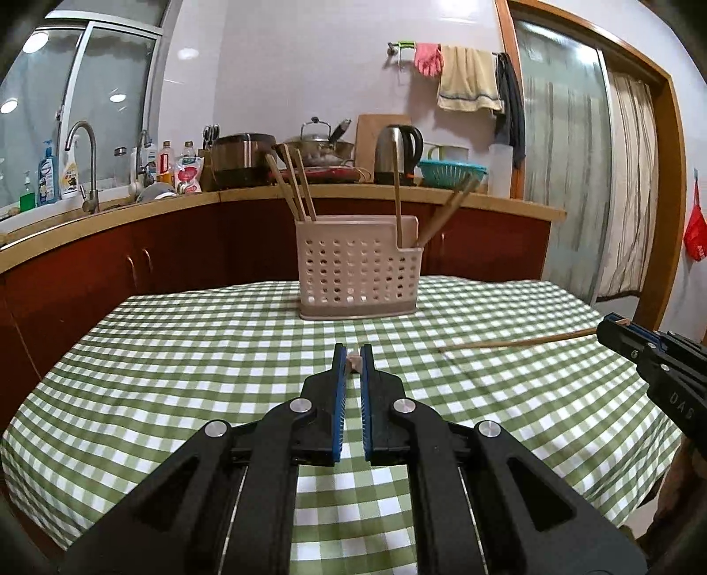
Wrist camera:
Is the point at [216, 196] set back farther from the camera than the perforated utensil holder? -> yes
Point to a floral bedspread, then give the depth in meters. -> no floral bedspread in this image
